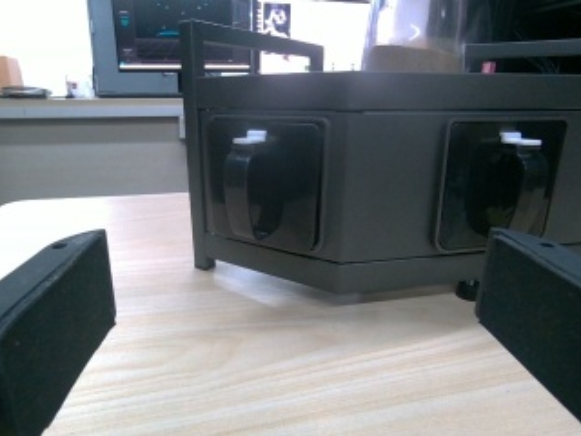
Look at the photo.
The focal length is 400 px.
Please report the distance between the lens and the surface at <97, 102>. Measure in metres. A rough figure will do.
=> 1.37 m.
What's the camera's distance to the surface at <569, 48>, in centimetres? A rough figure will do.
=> 39 cm.
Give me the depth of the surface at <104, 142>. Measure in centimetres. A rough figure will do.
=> 144 cm.
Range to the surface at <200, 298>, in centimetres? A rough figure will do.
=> 26 cm.
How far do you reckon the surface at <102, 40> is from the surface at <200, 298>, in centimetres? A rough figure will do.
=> 181 cm.
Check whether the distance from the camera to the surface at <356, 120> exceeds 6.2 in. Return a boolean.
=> True
